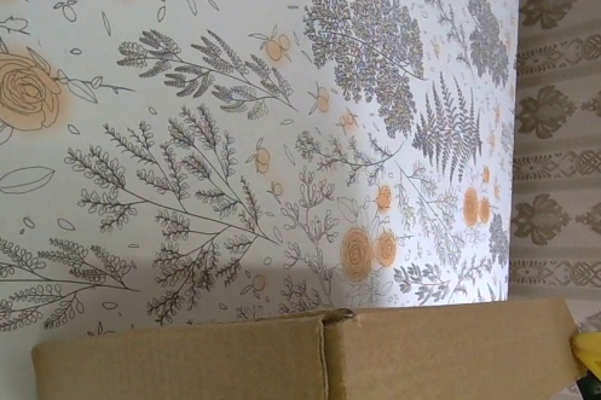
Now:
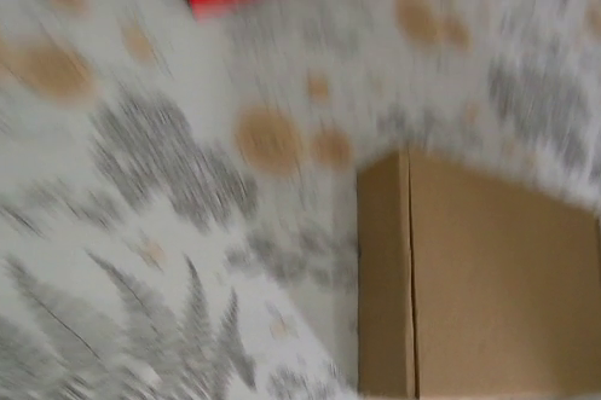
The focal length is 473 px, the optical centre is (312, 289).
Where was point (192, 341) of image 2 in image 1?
out of view
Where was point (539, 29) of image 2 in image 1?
out of view
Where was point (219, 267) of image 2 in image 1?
out of view
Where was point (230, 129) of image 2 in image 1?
out of view
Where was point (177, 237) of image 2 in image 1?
out of view
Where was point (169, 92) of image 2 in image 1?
out of view
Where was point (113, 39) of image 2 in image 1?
out of view
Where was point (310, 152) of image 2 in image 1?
out of view
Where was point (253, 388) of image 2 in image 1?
out of view
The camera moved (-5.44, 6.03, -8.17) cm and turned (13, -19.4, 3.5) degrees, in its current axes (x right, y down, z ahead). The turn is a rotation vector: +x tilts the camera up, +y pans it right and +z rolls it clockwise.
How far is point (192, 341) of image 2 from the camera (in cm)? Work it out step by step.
In image 1: out of view, so can't triangulate
Depth ≈ 22.4 cm
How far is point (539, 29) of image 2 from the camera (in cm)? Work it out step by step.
In image 1: out of view, so can't triangulate
Depth ≈ 43.4 cm
